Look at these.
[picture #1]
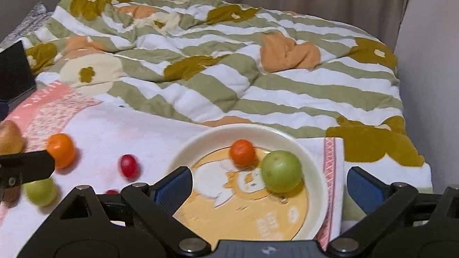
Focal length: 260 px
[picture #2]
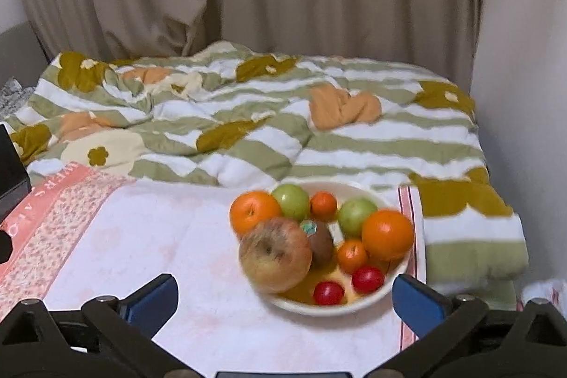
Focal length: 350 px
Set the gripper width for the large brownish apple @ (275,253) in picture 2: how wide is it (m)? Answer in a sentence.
A gripper closing on the large brownish apple @ (275,253) in picture 2 needs an opening of about 0.070m.
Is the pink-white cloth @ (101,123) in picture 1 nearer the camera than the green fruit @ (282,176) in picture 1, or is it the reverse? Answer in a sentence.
The nearer to the camera, of the pink-white cloth @ (101,123) in picture 1 and the green fruit @ (282,176) in picture 1, is the green fruit.
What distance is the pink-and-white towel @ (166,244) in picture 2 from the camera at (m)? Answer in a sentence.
The image puts the pink-and-white towel @ (166,244) in picture 2 at a depth of 0.446m.
